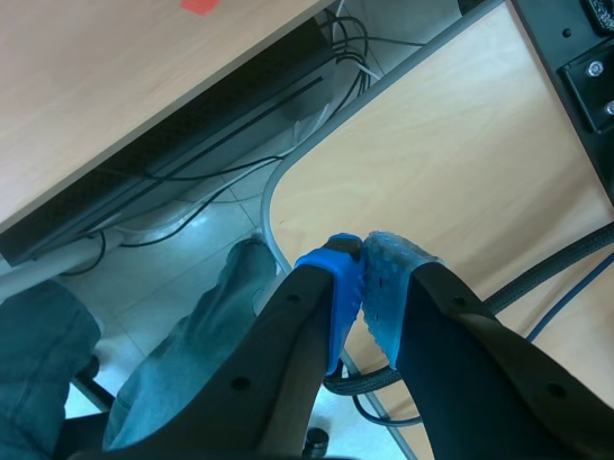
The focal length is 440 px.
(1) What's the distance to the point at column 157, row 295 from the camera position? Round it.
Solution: 115 cm
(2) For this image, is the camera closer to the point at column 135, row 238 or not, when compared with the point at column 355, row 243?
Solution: no
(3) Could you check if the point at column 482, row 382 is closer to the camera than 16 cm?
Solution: yes
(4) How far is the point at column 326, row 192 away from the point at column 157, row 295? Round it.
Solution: 92 cm
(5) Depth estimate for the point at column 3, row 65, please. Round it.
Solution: 35 cm
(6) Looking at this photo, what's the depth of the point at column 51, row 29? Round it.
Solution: 34 cm
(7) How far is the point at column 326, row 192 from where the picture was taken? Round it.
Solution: 34 cm
